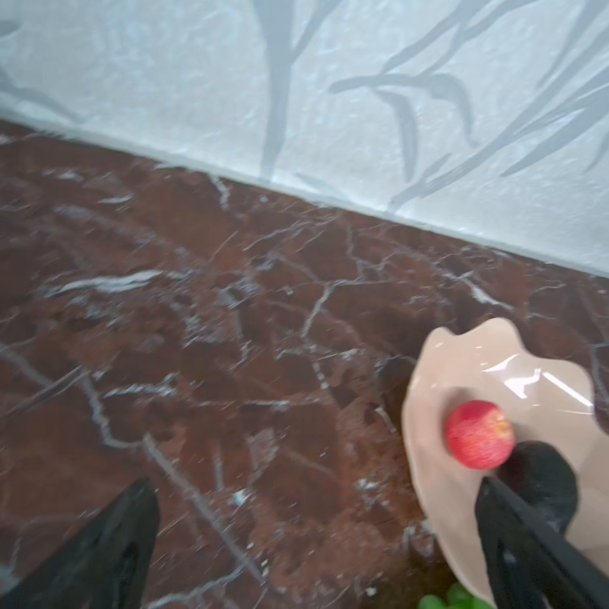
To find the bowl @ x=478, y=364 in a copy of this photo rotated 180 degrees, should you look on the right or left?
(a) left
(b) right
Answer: a
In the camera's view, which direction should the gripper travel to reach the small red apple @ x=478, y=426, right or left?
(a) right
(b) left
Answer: a
